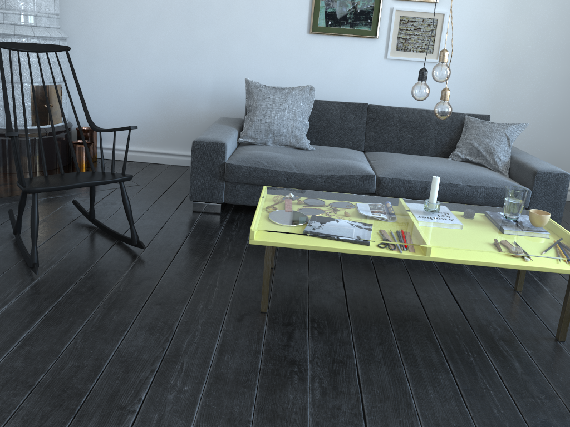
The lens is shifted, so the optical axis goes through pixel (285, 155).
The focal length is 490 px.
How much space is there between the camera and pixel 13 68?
3.54m

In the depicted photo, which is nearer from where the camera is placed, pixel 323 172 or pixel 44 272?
pixel 44 272

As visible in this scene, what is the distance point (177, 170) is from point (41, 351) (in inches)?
97.8

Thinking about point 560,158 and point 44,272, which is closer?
point 44,272

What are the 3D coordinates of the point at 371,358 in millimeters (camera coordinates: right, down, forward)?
(322, 759, 1824)

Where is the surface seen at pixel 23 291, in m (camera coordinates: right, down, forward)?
(-1.11, 0.58, 2.08)

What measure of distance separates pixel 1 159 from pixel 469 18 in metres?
3.78

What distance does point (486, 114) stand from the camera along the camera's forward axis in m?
4.10

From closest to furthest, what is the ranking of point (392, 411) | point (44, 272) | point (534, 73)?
point (392, 411)
point (44, 272)
point (534, 73)

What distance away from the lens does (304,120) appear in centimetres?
357

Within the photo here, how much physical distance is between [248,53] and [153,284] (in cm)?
237

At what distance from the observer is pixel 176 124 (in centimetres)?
424

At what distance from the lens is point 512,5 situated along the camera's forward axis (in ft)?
12.8

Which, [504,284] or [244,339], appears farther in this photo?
[504,284]

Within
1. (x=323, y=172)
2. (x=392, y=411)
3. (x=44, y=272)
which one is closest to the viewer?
(x=392, y=411)

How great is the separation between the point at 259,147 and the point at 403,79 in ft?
4.71

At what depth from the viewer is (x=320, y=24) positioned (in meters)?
4.00

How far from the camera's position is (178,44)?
13.4 feet

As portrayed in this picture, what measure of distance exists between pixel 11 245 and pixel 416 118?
279 centimetres

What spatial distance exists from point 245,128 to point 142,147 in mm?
1221

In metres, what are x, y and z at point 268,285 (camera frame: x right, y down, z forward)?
(-0.07, 0.54, 2.04)

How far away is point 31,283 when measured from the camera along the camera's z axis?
2.15 metres

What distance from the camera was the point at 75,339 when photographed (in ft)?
5.87
